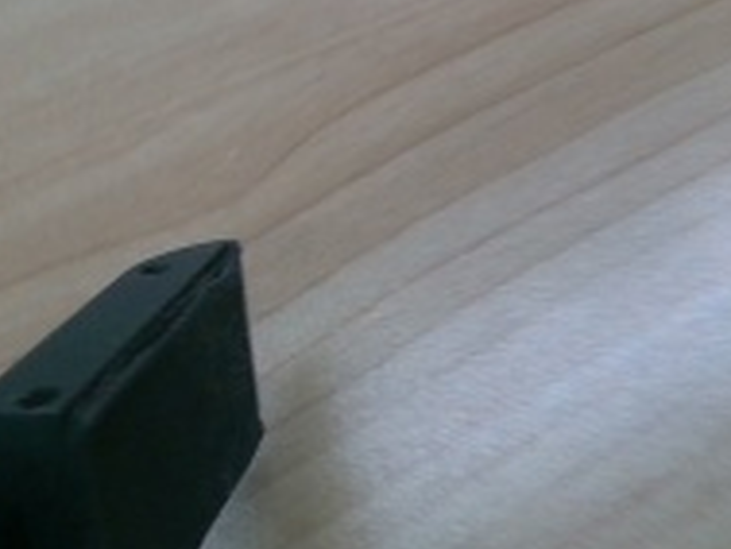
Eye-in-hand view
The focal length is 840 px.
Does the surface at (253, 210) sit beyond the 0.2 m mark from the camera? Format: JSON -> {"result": false}
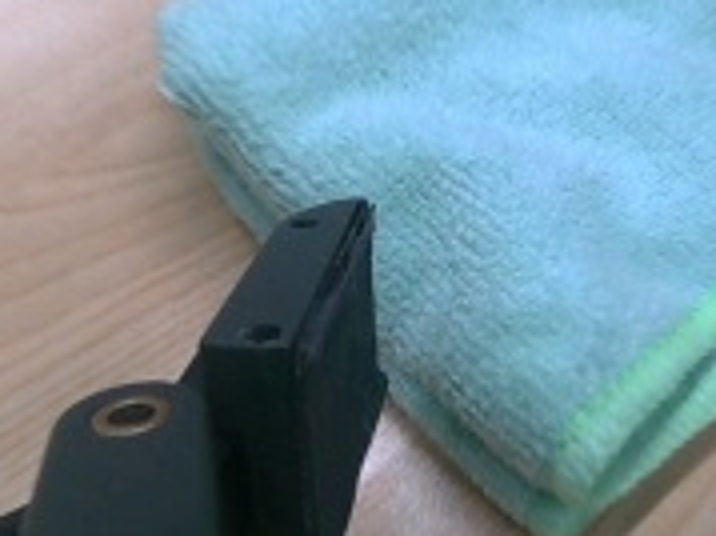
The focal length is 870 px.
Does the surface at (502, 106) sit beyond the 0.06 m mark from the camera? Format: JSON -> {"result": true}
